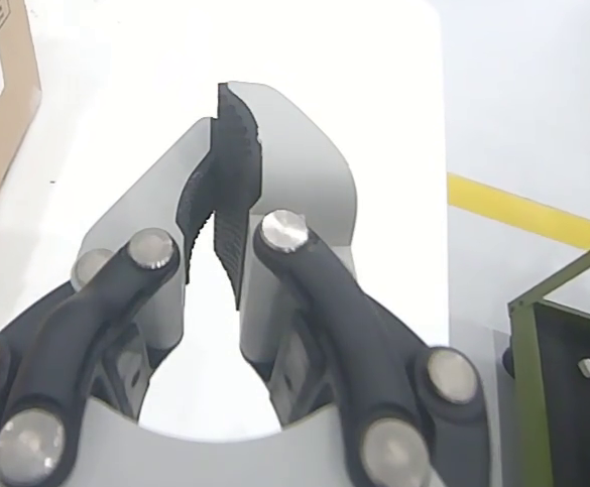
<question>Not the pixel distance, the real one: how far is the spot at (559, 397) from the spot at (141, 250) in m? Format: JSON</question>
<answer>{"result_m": 0.982}</answer>
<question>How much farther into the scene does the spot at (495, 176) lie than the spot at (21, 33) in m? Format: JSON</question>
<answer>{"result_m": 1.088}</answer>
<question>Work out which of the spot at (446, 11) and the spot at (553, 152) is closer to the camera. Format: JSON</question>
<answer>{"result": "spot at (553, 152)"}</answer>
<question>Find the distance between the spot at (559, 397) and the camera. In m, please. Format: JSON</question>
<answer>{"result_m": 0.918}</answer>
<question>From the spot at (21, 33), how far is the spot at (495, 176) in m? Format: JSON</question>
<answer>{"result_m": 1.301}</answer>
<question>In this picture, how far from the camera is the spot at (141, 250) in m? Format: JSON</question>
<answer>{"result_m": 0.084}</answer>
